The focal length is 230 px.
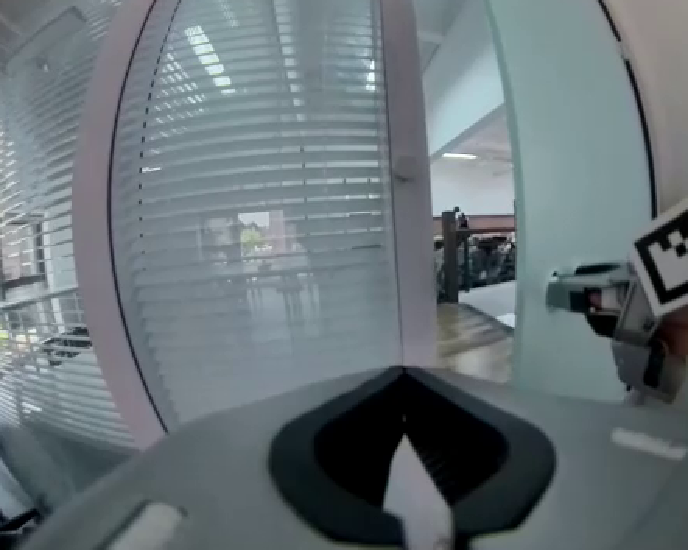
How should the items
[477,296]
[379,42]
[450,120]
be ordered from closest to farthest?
[379,42] < [450,120] < [477,296]

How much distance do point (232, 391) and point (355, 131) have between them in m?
0.379

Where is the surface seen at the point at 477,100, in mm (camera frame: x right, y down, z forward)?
(1163, -1604, 1564)

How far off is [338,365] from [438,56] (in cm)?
333.8

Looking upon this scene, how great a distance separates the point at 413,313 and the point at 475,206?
3478 mm

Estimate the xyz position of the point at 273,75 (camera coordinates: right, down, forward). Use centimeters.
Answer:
(-10.1, -24.6, 23.7)

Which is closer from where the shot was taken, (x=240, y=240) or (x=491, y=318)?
(x=240, y=240)

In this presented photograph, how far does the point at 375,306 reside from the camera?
298mm

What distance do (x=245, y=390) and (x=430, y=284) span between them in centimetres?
28.8

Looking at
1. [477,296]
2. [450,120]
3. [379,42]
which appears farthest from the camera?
[477,296]

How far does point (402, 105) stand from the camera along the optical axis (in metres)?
0.246

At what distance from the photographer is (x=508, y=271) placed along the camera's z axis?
296.3 centimetres

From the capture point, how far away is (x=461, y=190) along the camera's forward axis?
3024 mm

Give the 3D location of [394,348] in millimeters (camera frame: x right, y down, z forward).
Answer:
(67, 101, 310)

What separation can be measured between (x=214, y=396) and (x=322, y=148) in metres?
0.360

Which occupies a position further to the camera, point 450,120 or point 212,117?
point 450,120

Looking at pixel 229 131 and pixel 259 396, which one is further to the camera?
pixel 259 396

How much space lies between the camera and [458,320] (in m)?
2.276

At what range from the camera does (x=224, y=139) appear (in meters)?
0.250

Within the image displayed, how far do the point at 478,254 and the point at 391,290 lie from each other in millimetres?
3239

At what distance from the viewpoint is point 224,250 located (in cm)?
27.4

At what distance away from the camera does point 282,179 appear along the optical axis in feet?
0.868

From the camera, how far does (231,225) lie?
27.0 cm
